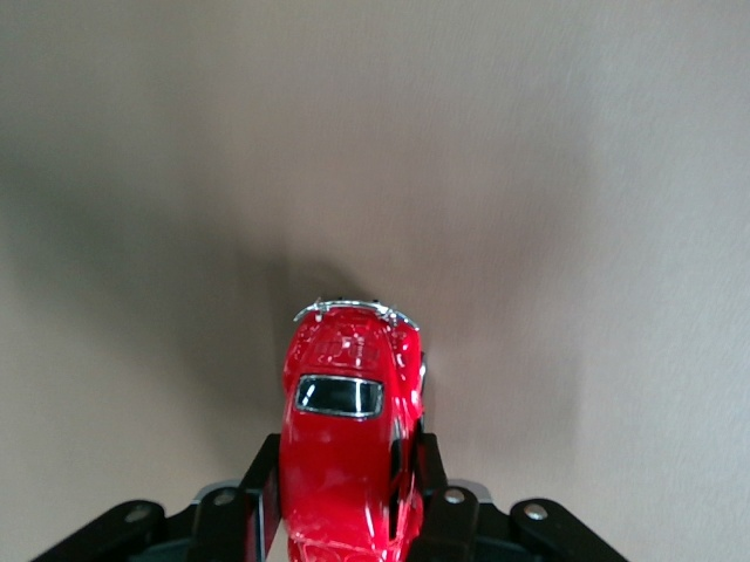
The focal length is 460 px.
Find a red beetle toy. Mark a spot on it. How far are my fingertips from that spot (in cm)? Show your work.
Where the fingertips would meet: at (350, 457), depth ≈ 16.4 cm
Red beetle toy: at (355, 363), depth ≈ 12.7 cm
Ahead = object depth − fingertip depth = 12.7 − 16.4 = -3.7 cm
Right of the fingertips ≈ 0.4 cm
Down from the fingertips ≈ -4.1 cm
Distance = √(ahead² + right² + down²) = √((-3.7)² + 0.4² + (-4.1)²) = 5.5 cm
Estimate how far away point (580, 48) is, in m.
0.120
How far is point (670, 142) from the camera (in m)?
0.119
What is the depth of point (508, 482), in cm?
15.6
